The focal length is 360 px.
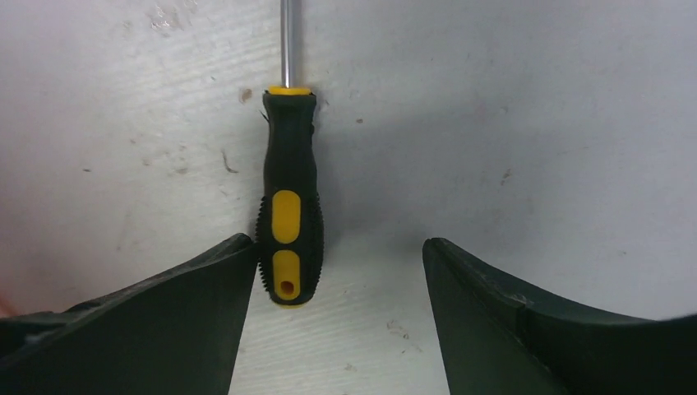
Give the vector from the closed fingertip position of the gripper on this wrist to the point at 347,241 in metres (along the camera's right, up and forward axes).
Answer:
(0.004, -0.001, 0.005)

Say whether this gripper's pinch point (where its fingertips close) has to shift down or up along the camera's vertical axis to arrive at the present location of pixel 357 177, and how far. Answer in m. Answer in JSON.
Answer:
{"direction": "up", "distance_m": 0.026}

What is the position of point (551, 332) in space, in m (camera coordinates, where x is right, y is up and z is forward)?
(0.037, -0.024, 0.064)

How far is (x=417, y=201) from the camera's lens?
14.7 cm

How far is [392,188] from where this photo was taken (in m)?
0.145

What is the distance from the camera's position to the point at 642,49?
12.5 centimetres

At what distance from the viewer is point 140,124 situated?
0.136m

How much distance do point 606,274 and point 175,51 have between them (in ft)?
0.664

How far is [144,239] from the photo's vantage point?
155 millimetres

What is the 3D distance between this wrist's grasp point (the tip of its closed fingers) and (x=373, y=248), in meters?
0.017

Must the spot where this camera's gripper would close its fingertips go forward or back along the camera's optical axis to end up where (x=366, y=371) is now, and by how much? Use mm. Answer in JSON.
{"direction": "forward", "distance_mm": 35}

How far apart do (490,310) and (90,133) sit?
153 mm

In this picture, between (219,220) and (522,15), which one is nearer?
(522,15)

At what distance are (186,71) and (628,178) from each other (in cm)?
17.7

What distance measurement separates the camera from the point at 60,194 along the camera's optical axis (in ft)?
0.482

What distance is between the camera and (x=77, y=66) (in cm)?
12.7

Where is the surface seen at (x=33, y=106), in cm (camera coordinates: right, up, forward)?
(-11.8, 3.4, 13.3)

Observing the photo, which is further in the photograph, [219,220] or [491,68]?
[219,220]

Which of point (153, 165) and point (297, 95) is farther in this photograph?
point (153, 165)

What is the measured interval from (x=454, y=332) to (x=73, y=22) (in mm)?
168

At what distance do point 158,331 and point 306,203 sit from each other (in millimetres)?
62

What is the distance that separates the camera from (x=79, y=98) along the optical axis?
0.132m

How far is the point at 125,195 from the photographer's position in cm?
14.7

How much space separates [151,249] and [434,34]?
0.145 metres

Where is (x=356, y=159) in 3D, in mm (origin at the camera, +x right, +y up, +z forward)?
(4, 15, 141)
